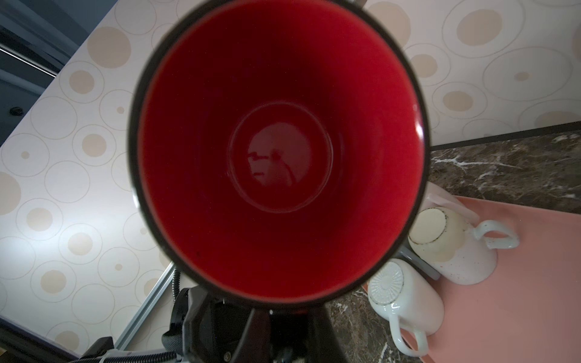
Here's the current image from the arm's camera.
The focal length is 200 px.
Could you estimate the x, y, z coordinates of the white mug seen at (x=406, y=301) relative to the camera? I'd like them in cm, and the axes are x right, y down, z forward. [17.6, 17.3, 30.7]
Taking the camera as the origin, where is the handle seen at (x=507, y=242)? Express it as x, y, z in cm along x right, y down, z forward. [32.1, 8.7, 29.9]
